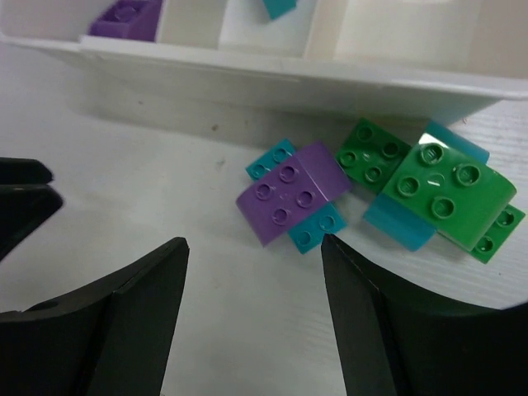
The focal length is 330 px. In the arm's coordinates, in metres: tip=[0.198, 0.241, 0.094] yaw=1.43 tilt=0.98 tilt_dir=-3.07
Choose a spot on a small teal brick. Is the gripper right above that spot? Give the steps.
Small teal brick: at (307, 234)
Where the gripper would land: (273, 239)
Error right in the picture: about 0.016 m
Error up in the picture: about 0.002 m
Picture right, in the arm's axes = (cos(yaw), sin(yaw)) = (cos(1.43), sin(1.43)) = (0.140, 0.990)
Picture up, in the arm's axes = (-sin(yaw), cos(yaw)) = (-0.990, 0.140)
Move = error right * picture right + error up * picture up = 0.016 * (0.140, 0.990) + 0.002 * (-0.990, 0.140) = (0.000, 0.016) m
New position = tip + move = (0.198, 0.241) + (0.000, 0.016) = (0.198, 0.257) m
Length of the move = sqrt(0.000^2 + 0.016^2) = 0.016 m
Lined up (within 0.02 m)? 0.016 < 0.02, so yes
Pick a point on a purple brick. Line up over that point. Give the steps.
Purple brick: at (308, 181)
Where the gripper would land: (273, 239)
Error right in the picture: about 0.021 m
Error up in the picture: about 0.030 m
Picture right, in the arm's axes = (cos(yaw), sin(yaw)) = (cos(1.43), sin(1.43)) = (0.140, 0.990)
Picture up, in the arm's axes = (-sin(yaw), cos(yaw)) = (-0.990, 0.140)
Move = error right * picture right + error up * picture up = 0.021 * (0.140, 0.990) + 0.030 * (-0.990, 0.140) = (-0.027, 0.025) m
New position = tip + move = (0.198, 0.241) + (-0.027, 0.025) = (0.171, 0.266) m
Length of the move = sqrt((-0.027)^2 + 0.025^2) = 0.037 m
Lined up to begin with (within 0.02 m)? 0.037 >= 0.02, so no
